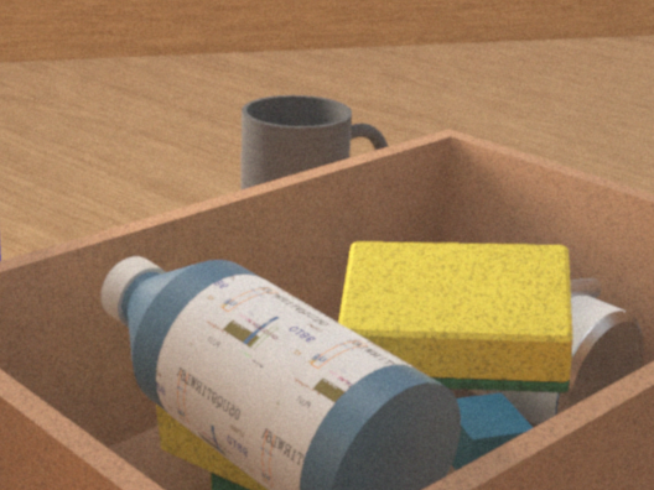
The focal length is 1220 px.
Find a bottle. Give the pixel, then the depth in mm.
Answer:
[284,390], 436 mm

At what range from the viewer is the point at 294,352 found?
44.5cm

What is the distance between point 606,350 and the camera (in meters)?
0.632

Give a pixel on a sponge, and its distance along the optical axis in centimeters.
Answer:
(466,311), 53.2 centimeters

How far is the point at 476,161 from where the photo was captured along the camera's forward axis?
742 millimetres

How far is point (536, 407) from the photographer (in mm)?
635

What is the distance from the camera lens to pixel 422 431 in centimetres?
44.2

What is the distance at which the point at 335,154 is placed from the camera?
80.7 cm

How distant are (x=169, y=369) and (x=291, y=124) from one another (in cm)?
41.3

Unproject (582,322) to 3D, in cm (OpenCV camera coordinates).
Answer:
(13.0, 3.9, 62.7)

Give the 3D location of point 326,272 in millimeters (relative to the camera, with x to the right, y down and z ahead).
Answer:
(0, 16, 709)

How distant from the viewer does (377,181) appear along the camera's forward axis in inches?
28.16

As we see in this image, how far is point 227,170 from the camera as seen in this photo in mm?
2891
